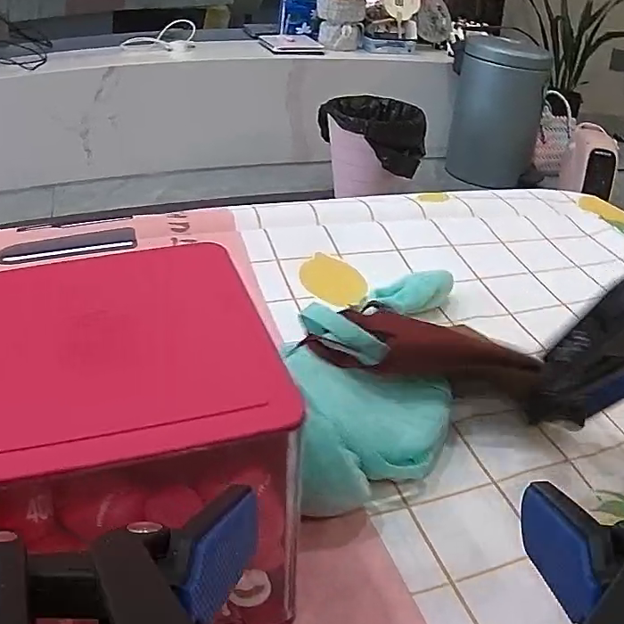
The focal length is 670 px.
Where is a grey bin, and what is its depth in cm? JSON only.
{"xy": [502, 75], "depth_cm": 159.5}
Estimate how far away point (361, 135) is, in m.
1.398
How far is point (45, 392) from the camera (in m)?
0.183
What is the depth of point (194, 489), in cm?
20.1
